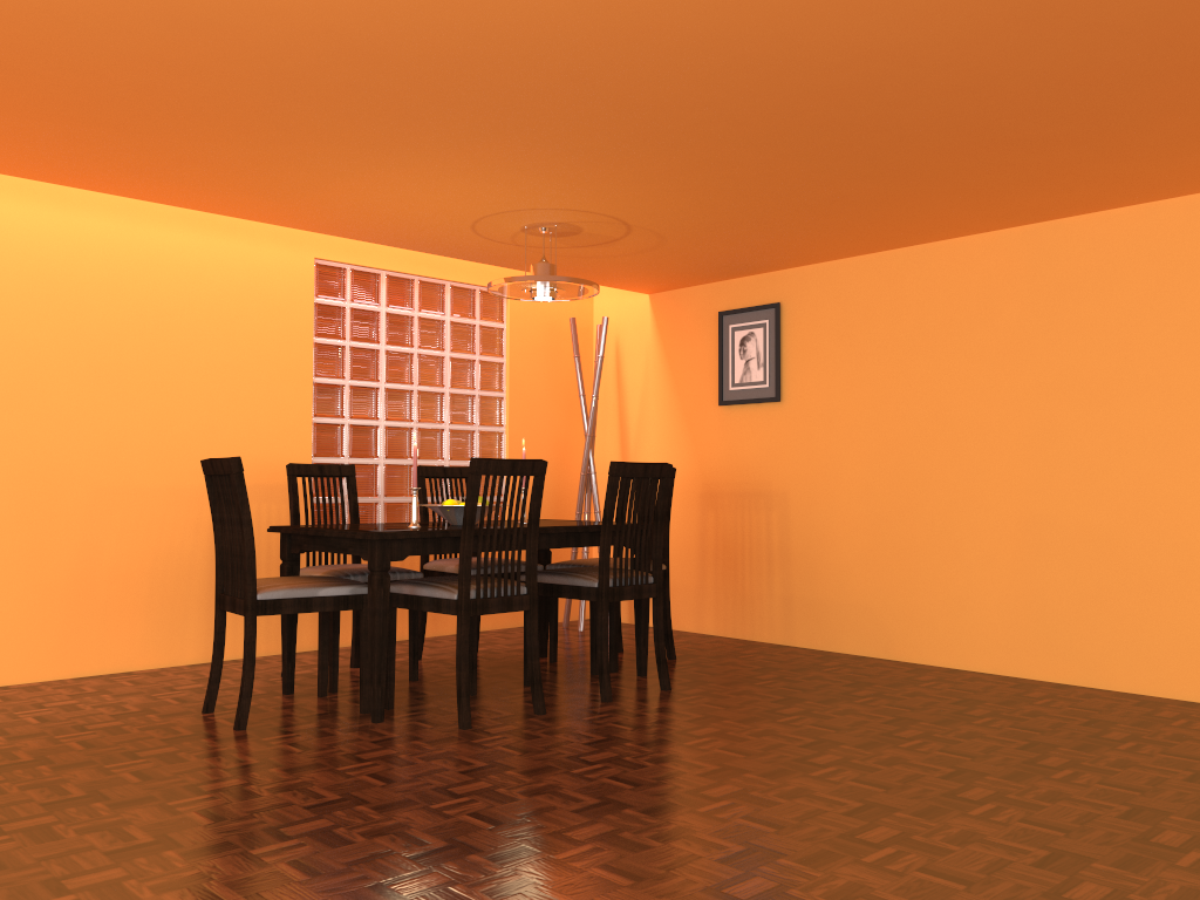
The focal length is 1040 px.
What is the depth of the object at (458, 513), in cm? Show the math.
Endpoints: (424, 505), (494, 507)
True size: about 25.4 cm
Apparent size = sqrt((494 - 424)^2 + (507 - 505)^2) = 70 px
Distance from the camera = focal length * true size / apparent size = 1040 * 25.4 / 70 = 377.4 cm
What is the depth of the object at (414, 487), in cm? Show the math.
Endpoints: (415, 438), (413, 526)
True size: about 29.6 cm
Apparent size = sqrt((415 - 413)^2 + (526 - 438)^2) = 88 px
Distance from the camera = focal length * true size / apparent size = 1040 * 29.6 / 88 = 349.8 cm
